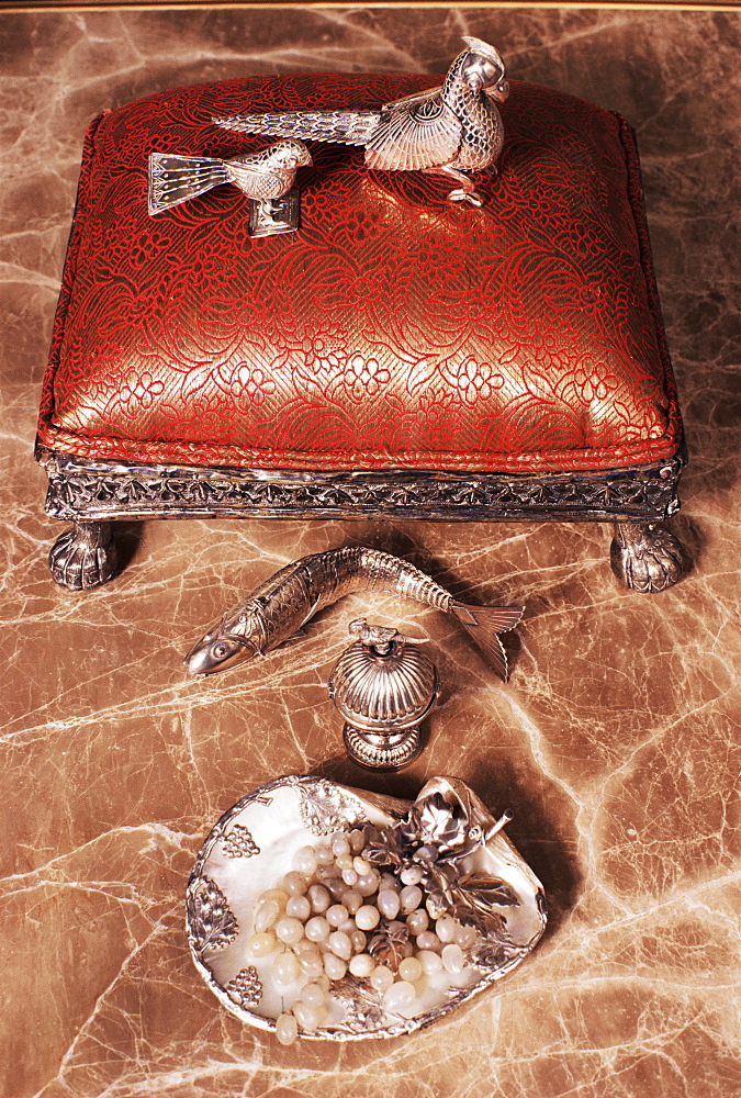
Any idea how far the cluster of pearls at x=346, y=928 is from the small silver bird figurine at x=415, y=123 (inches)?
11.2
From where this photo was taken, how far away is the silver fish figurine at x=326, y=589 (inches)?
24.7
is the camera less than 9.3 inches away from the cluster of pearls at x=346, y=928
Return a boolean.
False
